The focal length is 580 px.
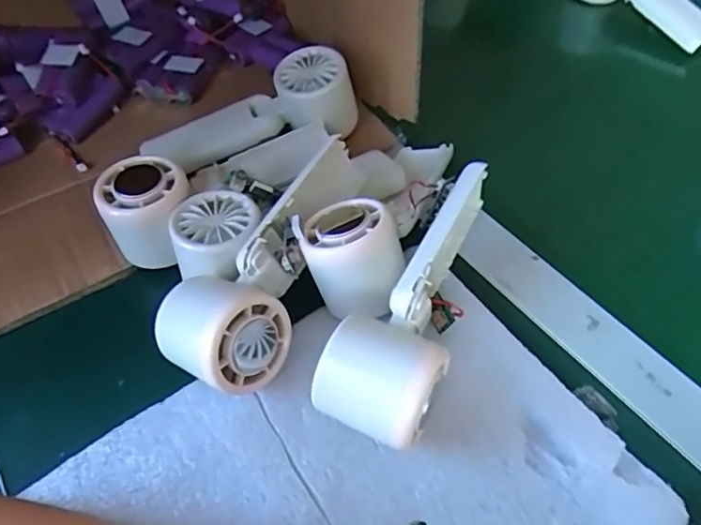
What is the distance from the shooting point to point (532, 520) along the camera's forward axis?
0.281 metres

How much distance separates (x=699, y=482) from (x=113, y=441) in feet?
1.024

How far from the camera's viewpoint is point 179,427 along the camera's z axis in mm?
318

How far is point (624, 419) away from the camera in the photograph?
0.322 meters

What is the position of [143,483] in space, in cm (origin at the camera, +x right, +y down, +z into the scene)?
(-10.6, 11.3, 29.9)

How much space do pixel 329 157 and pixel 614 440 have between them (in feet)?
0.744

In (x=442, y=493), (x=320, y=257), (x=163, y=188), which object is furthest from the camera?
(x=163, y=188)

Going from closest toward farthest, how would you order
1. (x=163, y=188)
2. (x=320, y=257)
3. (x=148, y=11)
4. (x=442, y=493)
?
(x=442, y=493) < (x=320, y=257) < (x=163, y=188) < (x=148, y=11)

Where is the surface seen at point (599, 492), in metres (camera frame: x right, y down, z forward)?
(0.124, 0.114, 0.287)

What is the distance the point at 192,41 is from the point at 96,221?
200 mm

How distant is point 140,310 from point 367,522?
20.5 cm

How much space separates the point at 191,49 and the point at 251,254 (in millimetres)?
285

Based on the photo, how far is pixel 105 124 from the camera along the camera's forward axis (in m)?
0.487

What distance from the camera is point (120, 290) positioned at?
1.274ft

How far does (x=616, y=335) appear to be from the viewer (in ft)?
1.146

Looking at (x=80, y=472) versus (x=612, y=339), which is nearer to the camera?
(x=80, y=472)

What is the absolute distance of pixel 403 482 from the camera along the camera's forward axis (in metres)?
0.295

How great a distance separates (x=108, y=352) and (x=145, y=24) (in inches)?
11.46

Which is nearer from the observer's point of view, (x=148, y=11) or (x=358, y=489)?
(x=358, y=489)

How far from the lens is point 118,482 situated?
30.2 centimetres

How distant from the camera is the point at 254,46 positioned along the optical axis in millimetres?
521

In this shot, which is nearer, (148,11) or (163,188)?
(163,188)

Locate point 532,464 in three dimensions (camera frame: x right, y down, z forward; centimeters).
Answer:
(9.4, 10.5, 29.9)
